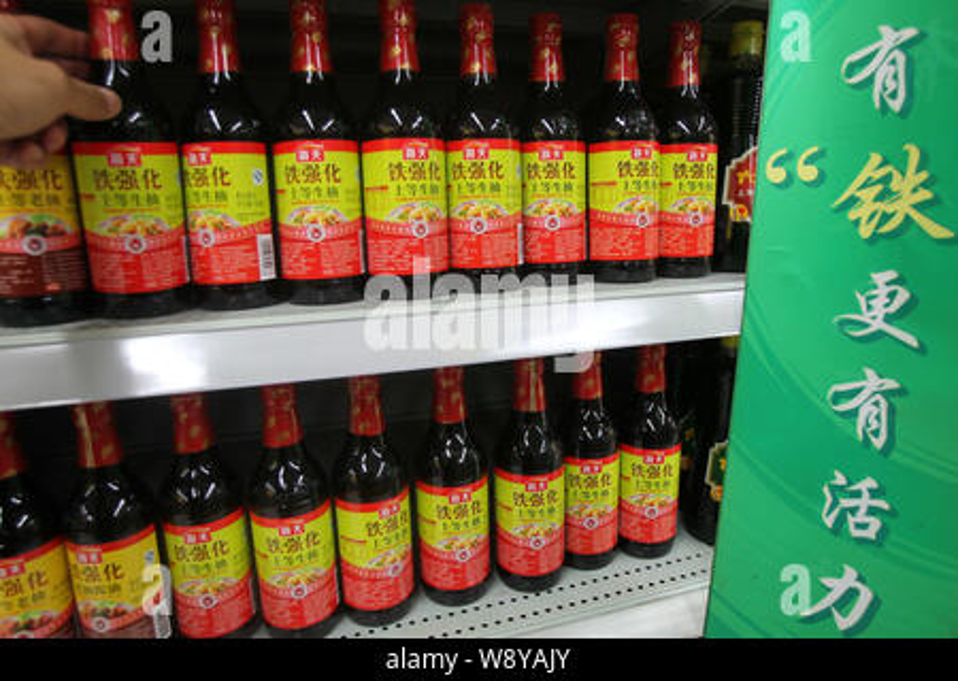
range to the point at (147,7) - 640 mm
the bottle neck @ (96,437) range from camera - 568 mm
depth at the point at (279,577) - 589 mm
